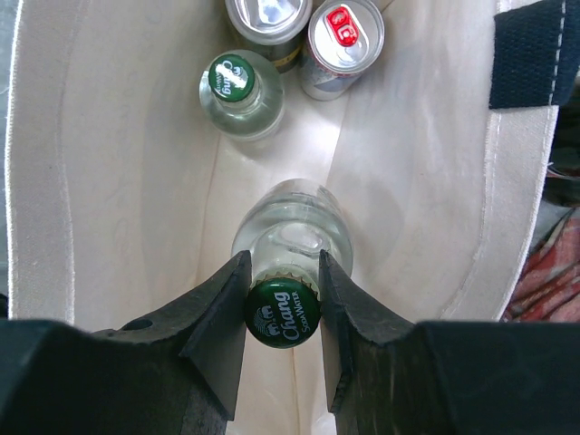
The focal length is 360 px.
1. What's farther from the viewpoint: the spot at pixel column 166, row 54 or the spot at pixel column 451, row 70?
spot at pixel column 166, row 54
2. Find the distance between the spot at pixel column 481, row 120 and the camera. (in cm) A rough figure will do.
16
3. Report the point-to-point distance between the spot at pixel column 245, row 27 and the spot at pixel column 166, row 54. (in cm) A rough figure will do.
5
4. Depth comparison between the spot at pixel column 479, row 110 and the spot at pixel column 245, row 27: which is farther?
spot at pixel column 245, row 27
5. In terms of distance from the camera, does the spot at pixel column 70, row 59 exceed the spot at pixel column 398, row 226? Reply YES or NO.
NO.
